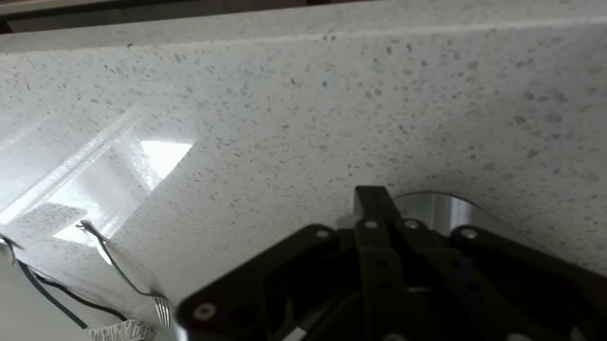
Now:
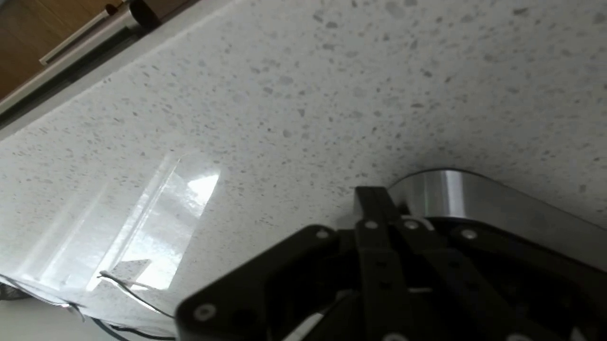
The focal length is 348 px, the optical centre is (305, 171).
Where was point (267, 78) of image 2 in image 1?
[533, 109]
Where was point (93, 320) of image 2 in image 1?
[19, 264]
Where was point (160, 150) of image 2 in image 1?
[311, 131]
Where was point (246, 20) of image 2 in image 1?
[581, 44]
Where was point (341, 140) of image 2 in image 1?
[543, 194]
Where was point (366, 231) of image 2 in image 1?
on the gripper
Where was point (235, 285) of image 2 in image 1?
on the gripper
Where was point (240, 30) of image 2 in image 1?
[562, 51]
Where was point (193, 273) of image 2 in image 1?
[207, 257]
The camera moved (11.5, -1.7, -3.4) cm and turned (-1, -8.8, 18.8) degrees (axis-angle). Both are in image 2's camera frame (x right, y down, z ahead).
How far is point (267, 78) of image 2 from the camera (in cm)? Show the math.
Same point in image 1: (533, 109)
Lens distortion: small
With the camera's turn undone = (533, 109) rotated by (1, 8.8, -18.8) degrees = (580, 7)
Shift in x = 580 − 267 = 313 px
Pixels from centre = 580 − 305 = 275 px
Depth = (focal length × move right − pixels from centre × move ahead) ÷ shift = (348 × 11.5 − 275 × (-3.4)) ÷ 313 = (4002 − (-935)) ÷ 313 = 4937 ÷ 313 = 15.8 cm
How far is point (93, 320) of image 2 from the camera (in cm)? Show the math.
Same point in image 1: (19, 264)
Lens distortion: small
With the camera's turn undone = (19, 264) rotated by (1, 8.8, -18.8) degrees = (138, 319)
Shift in x = 138 − 93 = 45 px
Pixels from centre = 138 − 305 = -167 px
Depth = (focal length × move right − pixels from centre × move ahead) ÷ shift = (348 × 11.5 − (-167) × (-3.4)) ÷ 45 = (4002 − 567.8) ÷ 45 = 3434.2 ÷ 45 = 76.3 cm
